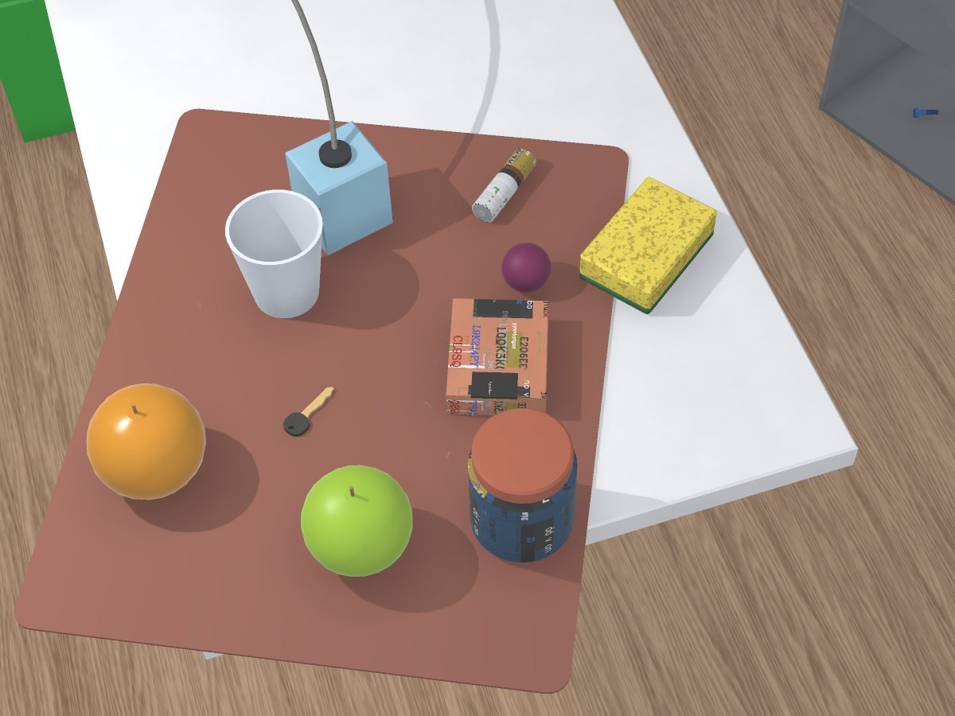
Does point <685, 265> fall at a range of less than 0.6 m from the camera?
no
Does the jar at <522, 484> fall at a range of less than 2 m from the camera?
yes
Does the ball at <526, 267> fall at a range of less than 1 m from the camera?
no
Does point <354, 429> fall at a range of less than 2 m from the camera?
yes
